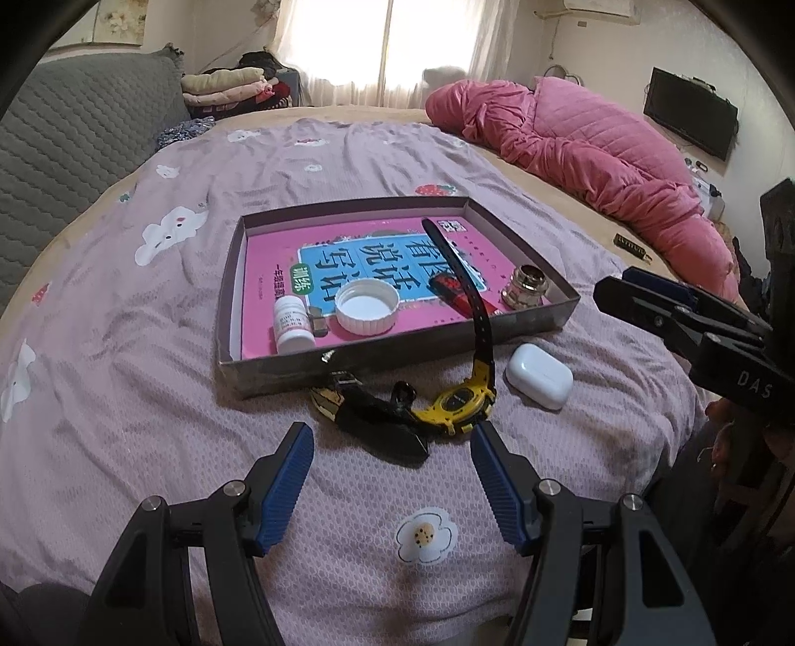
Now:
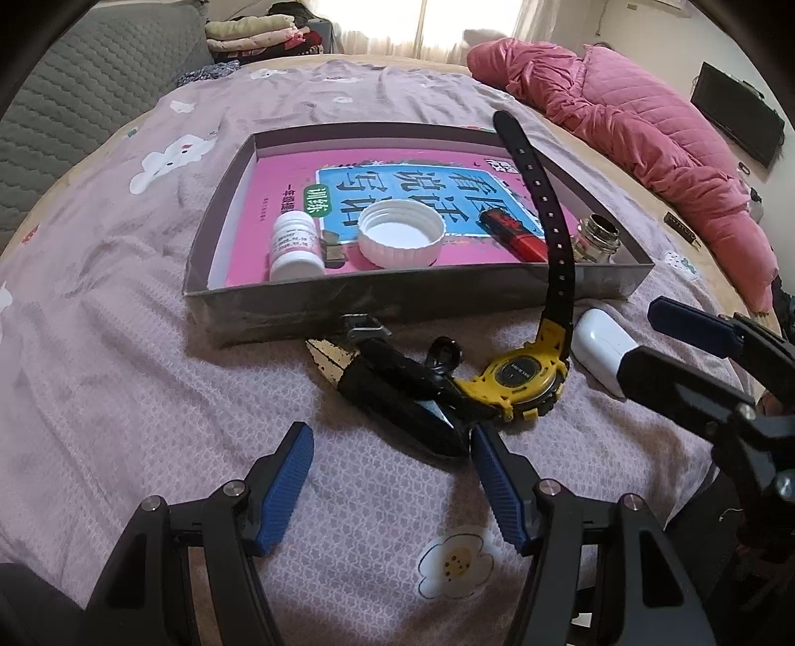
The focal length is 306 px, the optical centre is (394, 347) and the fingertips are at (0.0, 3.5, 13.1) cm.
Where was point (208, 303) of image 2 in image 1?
[238, 369]
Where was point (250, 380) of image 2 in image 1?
[268, 421]
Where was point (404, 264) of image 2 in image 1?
[371, 331]
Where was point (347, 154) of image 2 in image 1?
[321, 231]
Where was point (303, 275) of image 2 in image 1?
[301, 347]
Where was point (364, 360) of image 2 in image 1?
[347, 401]
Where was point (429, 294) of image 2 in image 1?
[388, 352]
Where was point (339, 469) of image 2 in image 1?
[338, 475]
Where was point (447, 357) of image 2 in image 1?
[405, 395]
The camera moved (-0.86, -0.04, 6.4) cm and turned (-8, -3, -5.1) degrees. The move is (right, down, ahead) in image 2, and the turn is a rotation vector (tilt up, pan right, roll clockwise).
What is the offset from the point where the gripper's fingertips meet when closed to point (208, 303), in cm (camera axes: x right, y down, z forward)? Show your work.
Same point in image 1: (238, 369)
Lens distortion: noticeable, but triangulation still works here
With the camera's turn undone = (238, 369) rotated by (8, 3, 5.1) degrees = (258, 313)
Shift in x = 258 - 208 = 50 px
Pixels from centre = 258 - 394 = -136 px
Depth = (focal length * move right - pixels from centre * move ahead) / shift = (306 * (-0.86) - (-136) * 6.4) / 50 = (-263.16 - (-870.4)) / 50 = 607.24 / 50 = 12.1 cm
Right of the camera ~ -8.6 cm
Down from the camera ~ -2.1 cm
From the fingertips = (right, down, depth) - fingertips = (-8.6, -2.1, 12.1) - (0.0, 3.5, 13.1) = (-8.6, -5.6, -1.0) cm
Is that point where the fingertips would close? no
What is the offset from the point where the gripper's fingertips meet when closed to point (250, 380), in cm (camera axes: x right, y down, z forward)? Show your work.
Same point in image 1: (268, 421)
Lens distortion: too large to triangulate
Estimated depth ~ 13.0 cm
Right of the camera ~ -6.7 cm
Down from the camera ~ 1.5 cm
From the fingertips = (right, down, depth) - fingertips = (-6.7, 1.5, 13.0) - (0.0, 3.5, 13.1) = (-6.7, -2.0, -0.1) cm
Is that point where the fingertips would close? no
